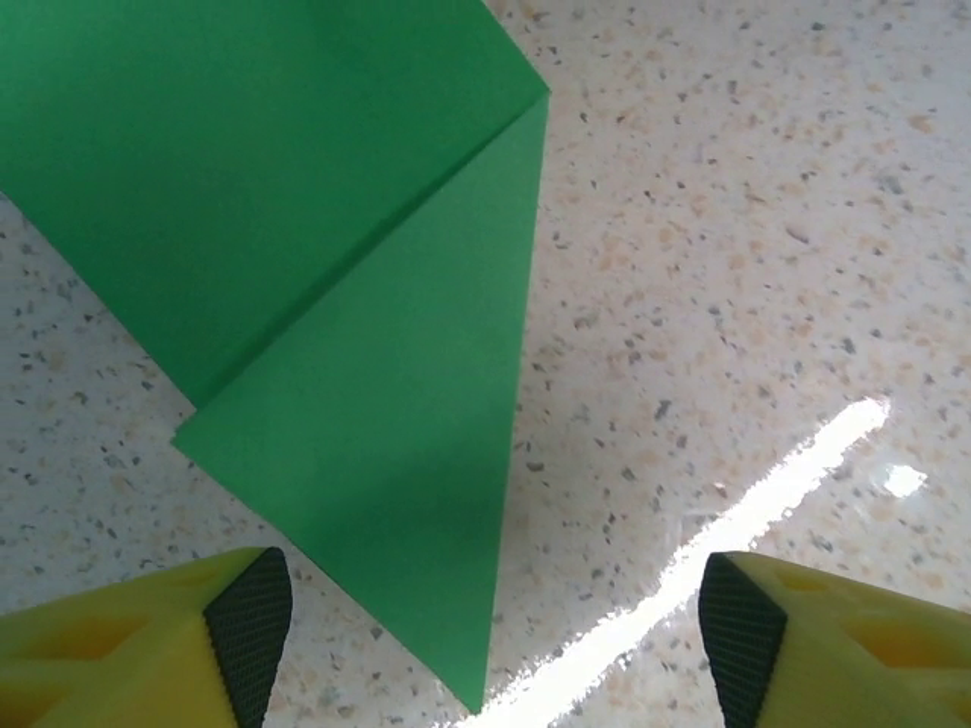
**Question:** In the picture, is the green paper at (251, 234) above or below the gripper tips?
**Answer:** above

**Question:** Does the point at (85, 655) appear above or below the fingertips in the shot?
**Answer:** below

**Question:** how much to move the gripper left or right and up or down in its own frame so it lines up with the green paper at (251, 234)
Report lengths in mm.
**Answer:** 61 to the left / 35 up

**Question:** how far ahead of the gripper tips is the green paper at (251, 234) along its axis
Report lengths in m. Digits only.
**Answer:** 0.076

